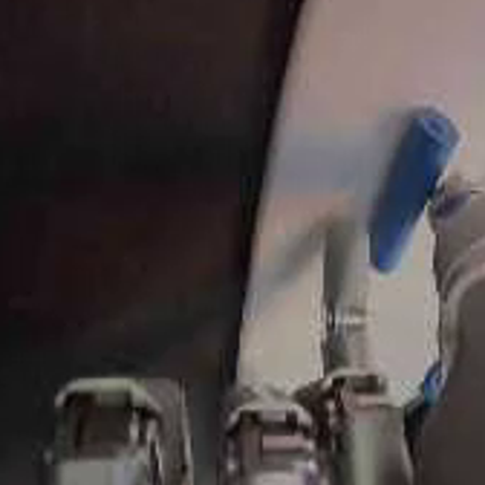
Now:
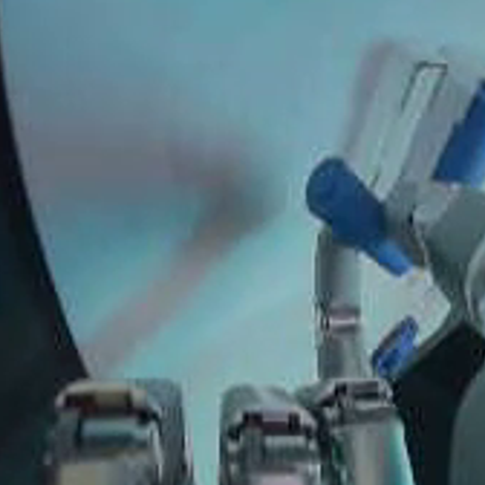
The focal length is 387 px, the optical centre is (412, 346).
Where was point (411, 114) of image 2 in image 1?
out of view
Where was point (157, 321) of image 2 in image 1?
[304, 300]
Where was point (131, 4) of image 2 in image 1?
[388, 25]
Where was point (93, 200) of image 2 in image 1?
[303, 179]
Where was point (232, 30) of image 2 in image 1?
[444, 70]
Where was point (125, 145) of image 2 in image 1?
[343, 140]
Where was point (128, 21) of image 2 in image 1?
[381, 38]
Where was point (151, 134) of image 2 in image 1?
[364, 136]
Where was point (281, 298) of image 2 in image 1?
[395, 301]
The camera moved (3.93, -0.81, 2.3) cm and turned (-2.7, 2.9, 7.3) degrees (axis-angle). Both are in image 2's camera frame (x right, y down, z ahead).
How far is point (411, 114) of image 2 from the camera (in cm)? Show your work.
In image 1: out of view, so can't triangulate
Estimated depth ≈ 13.4 cm
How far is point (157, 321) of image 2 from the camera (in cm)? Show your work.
In image 1: (304, 300)
Lens distortion: too large to triangulate
Estimated depth ≈ 11.9 cm
